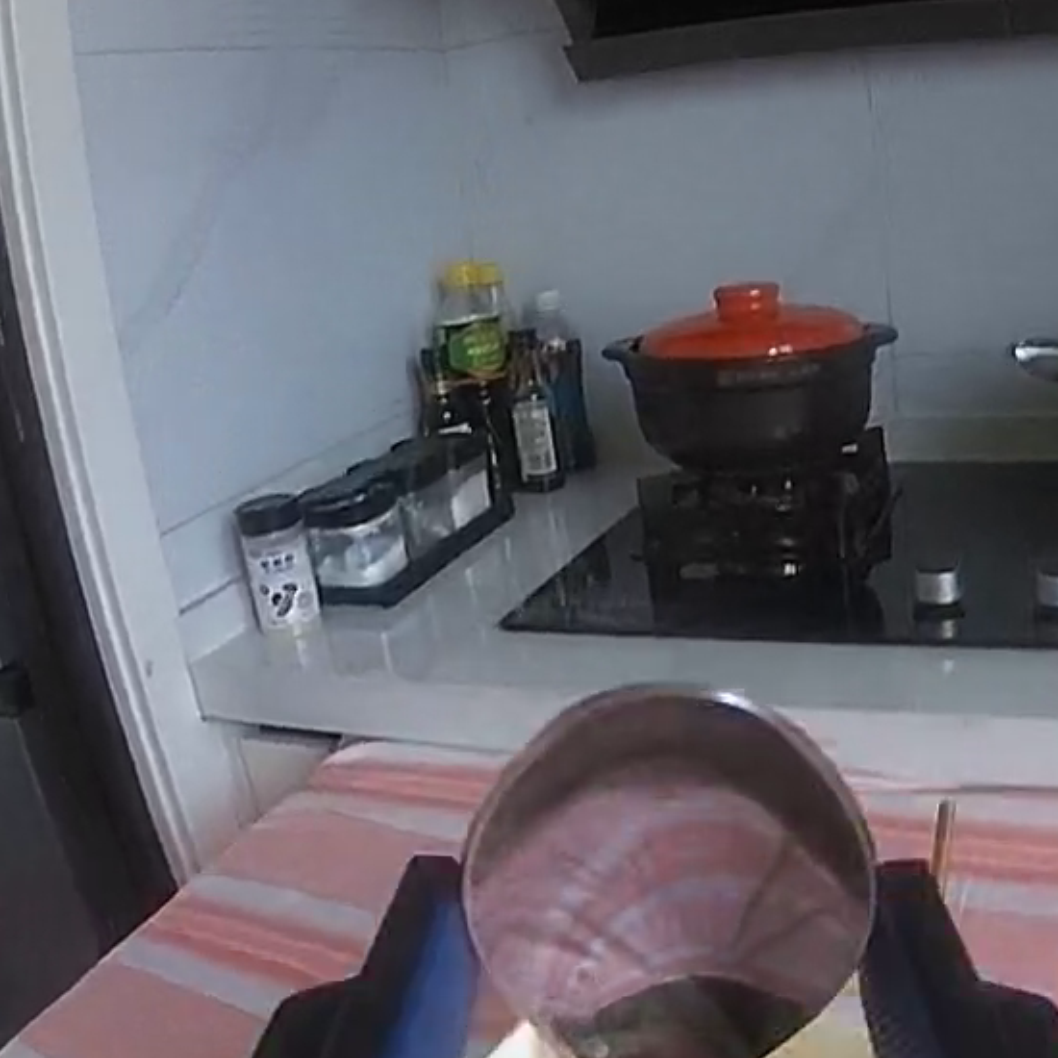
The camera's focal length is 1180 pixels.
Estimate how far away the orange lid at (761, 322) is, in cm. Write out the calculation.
Real size: about 17.1 cm
Endpoints: (666, 322), (862, 322)
Size in the image = 862 - 666 = 196 px
Distance from the camera = focal length * real size / size in the image = 1180 * 17.1 / 196 = 102.9 cm
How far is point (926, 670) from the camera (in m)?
0.766
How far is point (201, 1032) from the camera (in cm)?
56.7
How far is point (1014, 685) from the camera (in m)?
0.725
